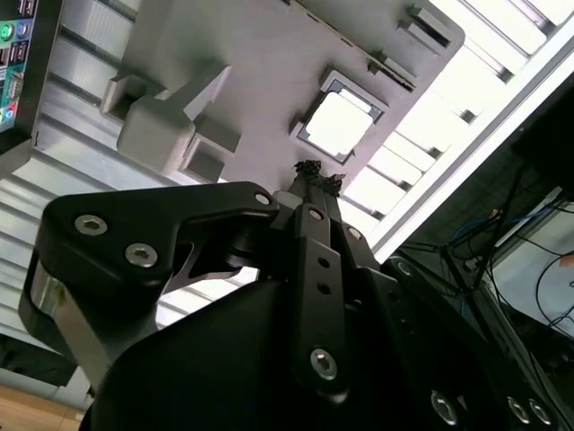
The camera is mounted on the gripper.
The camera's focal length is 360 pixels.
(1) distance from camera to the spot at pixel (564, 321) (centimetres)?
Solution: 139.4 cm, roughly.
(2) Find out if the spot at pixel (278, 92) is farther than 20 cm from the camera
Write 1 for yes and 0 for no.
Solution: 1
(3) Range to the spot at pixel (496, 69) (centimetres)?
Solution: Looks like 28.3 cm.
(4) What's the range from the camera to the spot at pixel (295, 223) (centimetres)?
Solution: Estimated at 11.5 cm.
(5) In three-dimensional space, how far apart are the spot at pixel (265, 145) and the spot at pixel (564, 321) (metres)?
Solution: Around 1.633 m, point to point.
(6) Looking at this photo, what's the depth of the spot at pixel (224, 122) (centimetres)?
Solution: 30.5 cm or so.
